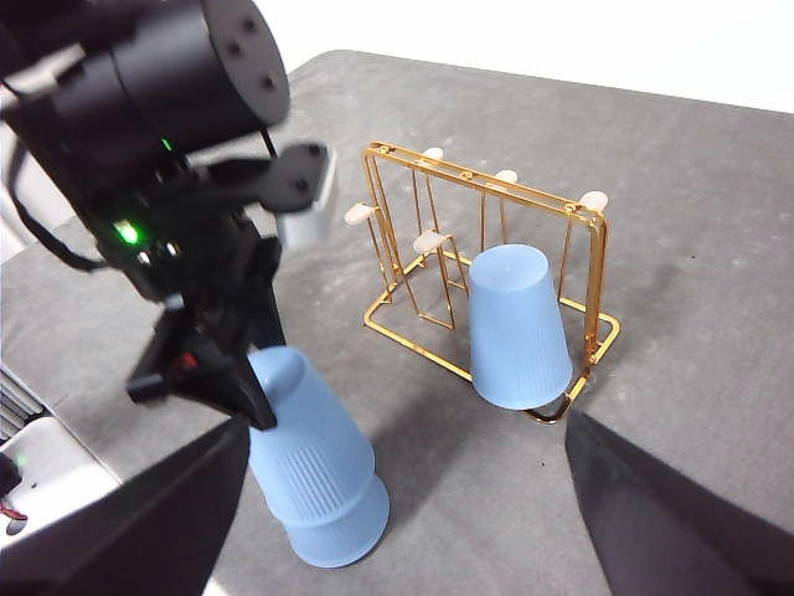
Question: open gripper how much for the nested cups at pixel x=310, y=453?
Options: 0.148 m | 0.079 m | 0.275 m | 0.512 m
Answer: 0.079 m

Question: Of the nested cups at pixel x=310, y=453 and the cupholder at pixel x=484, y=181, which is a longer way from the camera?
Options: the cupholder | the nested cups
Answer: the cupholder

